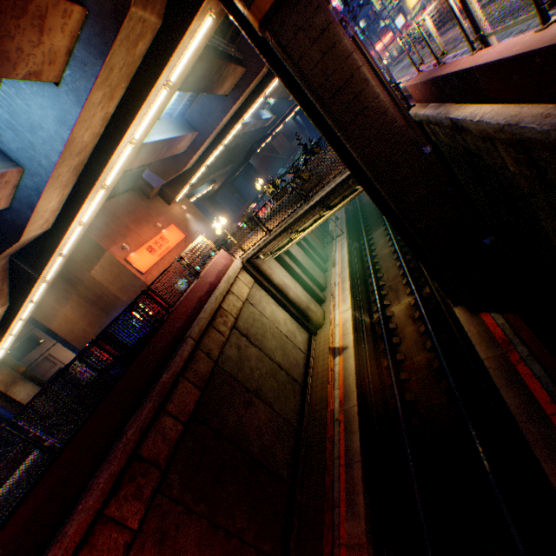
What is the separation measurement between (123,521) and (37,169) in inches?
411

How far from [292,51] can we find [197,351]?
30.4 feet

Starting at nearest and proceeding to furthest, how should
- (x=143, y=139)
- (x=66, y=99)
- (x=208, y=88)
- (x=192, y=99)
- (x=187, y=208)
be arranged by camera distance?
(x=66, y=99)
(x=143, y=139)
(x=208, y=88)
(x=192, y=99)
(x=187, y=208)

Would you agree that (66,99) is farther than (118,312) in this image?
No

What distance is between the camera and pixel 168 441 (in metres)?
7.57

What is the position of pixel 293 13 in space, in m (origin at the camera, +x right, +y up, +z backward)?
(0.36, 6.21, -6.53)

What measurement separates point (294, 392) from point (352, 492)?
457 cm

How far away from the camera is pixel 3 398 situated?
21.3 meters

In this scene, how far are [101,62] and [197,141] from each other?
589 inches

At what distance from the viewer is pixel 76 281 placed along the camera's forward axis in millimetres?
20891

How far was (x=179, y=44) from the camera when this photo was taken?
7.89 m

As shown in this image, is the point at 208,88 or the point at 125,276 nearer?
the point at 208,88

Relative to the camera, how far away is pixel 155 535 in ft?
20.9

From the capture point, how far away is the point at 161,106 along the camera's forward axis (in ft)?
32.2

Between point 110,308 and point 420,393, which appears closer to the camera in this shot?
point 420,393

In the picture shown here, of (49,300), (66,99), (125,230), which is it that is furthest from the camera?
(49,300)

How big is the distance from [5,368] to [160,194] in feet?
61.5

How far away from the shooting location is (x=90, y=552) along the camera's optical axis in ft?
17.9

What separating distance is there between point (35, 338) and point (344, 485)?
4103cm

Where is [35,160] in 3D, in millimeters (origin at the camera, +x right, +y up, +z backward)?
(-7847, 3804, -8984)

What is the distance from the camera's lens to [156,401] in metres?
7.72

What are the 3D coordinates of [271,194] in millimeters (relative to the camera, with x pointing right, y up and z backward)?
(-517, 6658, -22078)

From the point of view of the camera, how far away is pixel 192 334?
32.2 feet
